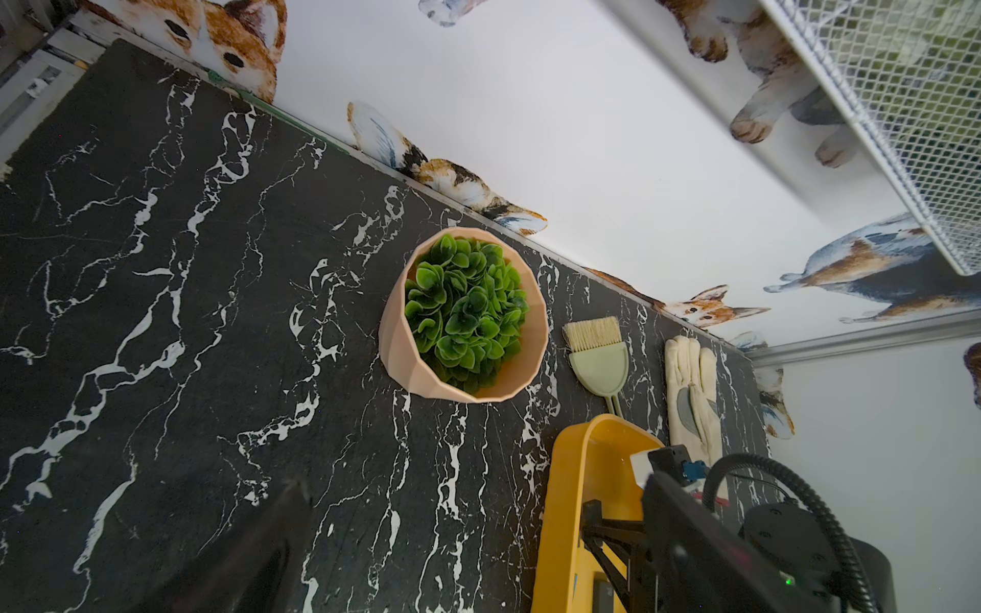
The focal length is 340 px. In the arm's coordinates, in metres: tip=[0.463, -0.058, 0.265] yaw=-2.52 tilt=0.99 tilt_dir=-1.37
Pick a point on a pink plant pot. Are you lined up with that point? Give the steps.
Pink plant pot: pixel (396, 348)
Spot straight below the gripper: (325, 468)
Offset right in the picture ≈ 0.024 m
Offset up in the picture ≈ 0.081 m
Picture right, in the arm's axes = (cos(yaw), sin(yaw)) = (cos(-2.52), sin(-2.52)) = (-0.813, -0.582)
Picture up, in the arm's axes = (-sin(yaw), cos(yaw)) = (0.582, -0.813)
Move = offset right × picture right + offset up × picture up = 0.024 × (-0.813, -0.582) + 0.081 × (0.582, -0.813) = (0.028, -0.080) m
Target = tip + move = (0.463, -0.058) + (0.028, -0.080) = (0.491, -0.138) m
Length of the move = √(0.028² + (-0.080)²) = 0.085 m
Lined up (within 0.02 m)? 0.085 ≥ 0.02, so no
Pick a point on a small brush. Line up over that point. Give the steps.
Small brush: pixel (601, 358)
Spot straight below the gripper: (325, 468)
Offset right in the picture ≈ 0.348 m
Offset up in the picture ≈ 0.130 m
Picture right, in the arm's axes = (cos(yaw), sin(yaw)) = (cos(-2.52), sin(-2.52)) = (-0.813, -0.582)
Picture up, in the arm's axes = (-sin(yaw), cos(yaw)) = (0.582, -0.813)
Move = offset right × picture right + offset up × picture up = 0.348 × (-0.813, -0.582) + 0.130 × (0.582, -0.813) = (-0.207, -0.308) m
Target = tip + move = (0.463, -0.058) + (-0.207, -0.308) = (0.256, -0.366) m
Length of the move = √((-0.207)² + (-0.308)²) = 0.371 m
Lined up already (within 0.02 m)? 0.371 ≥ 0.02, so no
